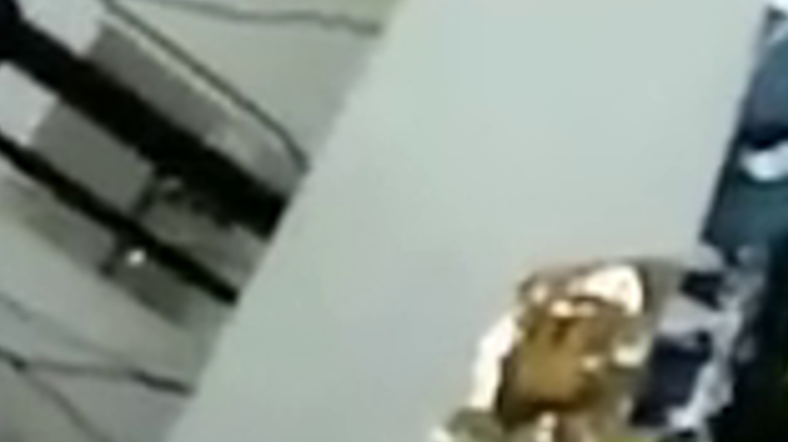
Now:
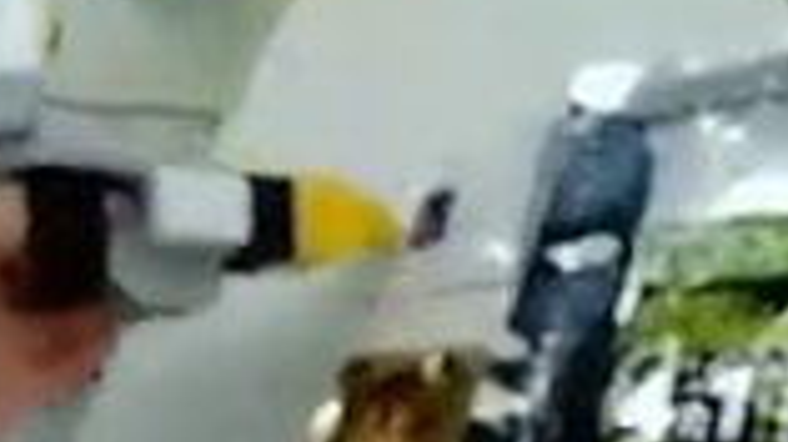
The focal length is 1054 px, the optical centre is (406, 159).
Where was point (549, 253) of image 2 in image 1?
[745, 161]
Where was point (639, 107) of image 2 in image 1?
out of view
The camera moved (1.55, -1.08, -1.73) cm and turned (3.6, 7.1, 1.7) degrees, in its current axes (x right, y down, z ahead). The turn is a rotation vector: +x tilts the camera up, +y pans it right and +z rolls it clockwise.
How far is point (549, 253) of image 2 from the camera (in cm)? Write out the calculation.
In image 1: (745, 161)
Lens distortion: too large to triangulate
Depth by eye ≈ 29.5 cm
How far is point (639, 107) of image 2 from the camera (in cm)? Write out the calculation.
In image 1: out of view, so can't triangulate
Depth by eye ≈ 30.6 cm
